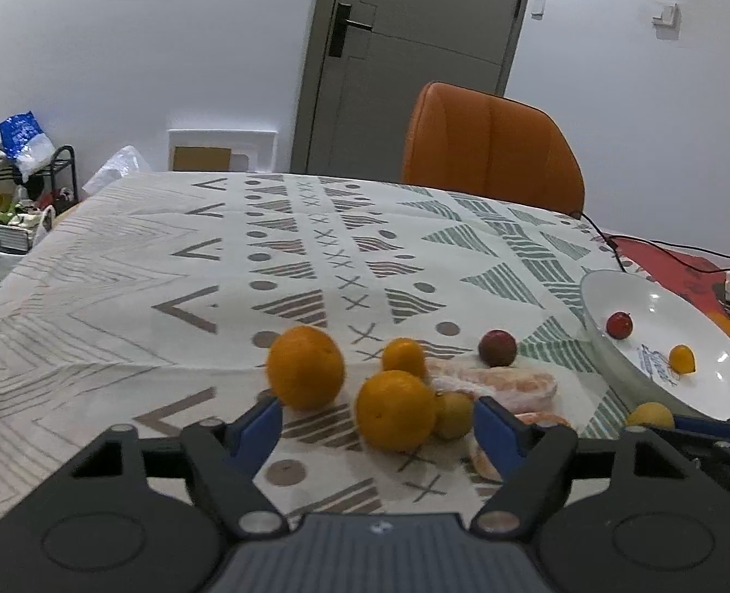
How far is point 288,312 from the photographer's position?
10.19 inches

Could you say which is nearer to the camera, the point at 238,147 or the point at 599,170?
the point at 599,170

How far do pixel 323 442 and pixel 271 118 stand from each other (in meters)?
1.58

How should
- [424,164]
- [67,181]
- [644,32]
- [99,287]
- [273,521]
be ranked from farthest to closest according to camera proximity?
[67,181] > [644,32] > [424,164] > [99,287] > [273,521]

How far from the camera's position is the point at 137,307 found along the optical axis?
23.4 cm

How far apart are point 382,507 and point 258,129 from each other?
1.62 metres

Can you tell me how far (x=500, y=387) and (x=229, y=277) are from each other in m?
0.19

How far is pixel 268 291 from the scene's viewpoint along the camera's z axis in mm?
268

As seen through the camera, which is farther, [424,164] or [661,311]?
[424,164]

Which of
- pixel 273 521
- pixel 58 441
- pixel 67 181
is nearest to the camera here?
pixel 273 521

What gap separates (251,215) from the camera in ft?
1.25

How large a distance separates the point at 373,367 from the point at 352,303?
0.187ft

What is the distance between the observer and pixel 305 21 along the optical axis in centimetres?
130.5

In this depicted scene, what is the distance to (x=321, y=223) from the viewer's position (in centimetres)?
38.6

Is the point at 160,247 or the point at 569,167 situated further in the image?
the point at 569,167

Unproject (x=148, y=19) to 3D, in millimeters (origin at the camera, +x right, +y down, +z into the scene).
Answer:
(-857, -1084, 1146)

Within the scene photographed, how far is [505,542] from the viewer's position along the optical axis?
0.05 m

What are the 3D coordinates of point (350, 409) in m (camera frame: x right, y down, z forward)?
(-0.008, 0.059, 0.206)

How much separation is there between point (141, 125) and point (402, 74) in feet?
3.60

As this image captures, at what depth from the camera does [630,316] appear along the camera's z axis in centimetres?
29.6

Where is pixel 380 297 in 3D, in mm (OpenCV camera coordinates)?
(11, 1, 287)

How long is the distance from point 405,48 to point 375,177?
0.59 m

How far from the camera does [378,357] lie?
0.801 feet
